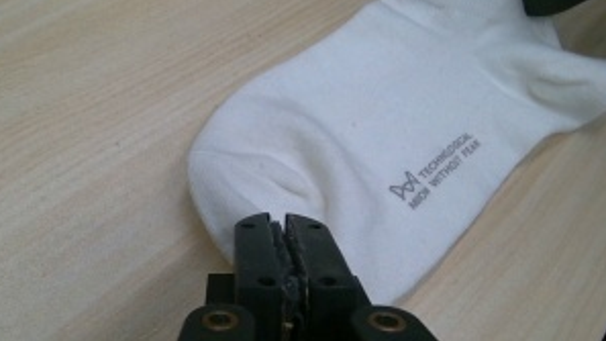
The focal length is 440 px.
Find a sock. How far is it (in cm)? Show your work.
Location: (372, 139)
Edge pixels: (316, 44), (472, 217)
Span in the image = √((472 − 316)² + (217 − 44)²) = 233 px
Actual span ≈ 8.1 cm
Distance = focal length × actual span / span in the image = 440 × 8.1 / 233 = 15.3 cm
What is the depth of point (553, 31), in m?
0.19
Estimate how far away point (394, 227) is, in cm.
13.4
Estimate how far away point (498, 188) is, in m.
0.15
